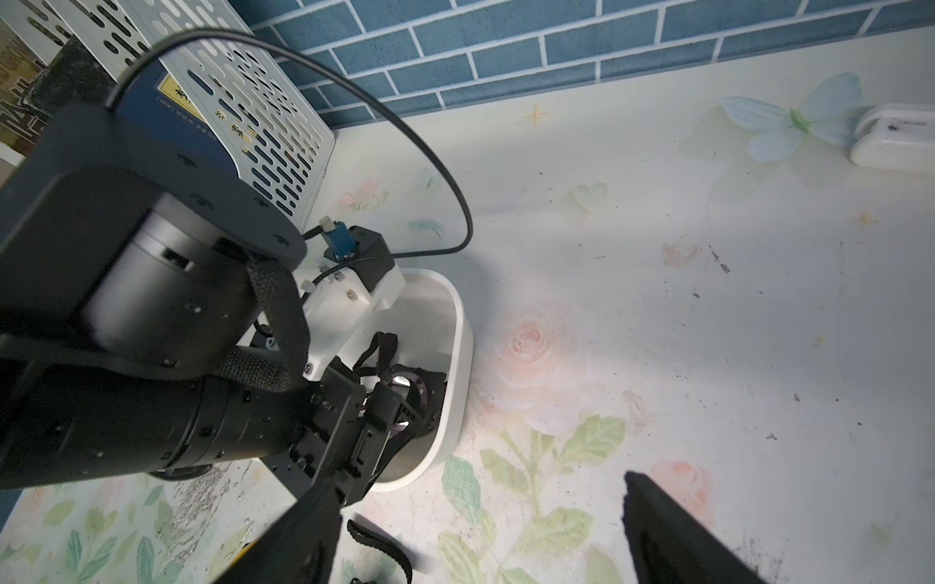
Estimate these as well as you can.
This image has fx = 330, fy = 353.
Q: how far left right up down to get on the dark strap seen at [368, 538]
Use metres.
A: 0.091 metres to the left / 0.208 metres down
Q: Moving forward 0.04 metres along where it's aimed, does the hand stay short of the dark strap seen at [368, 538]?
A: Yes
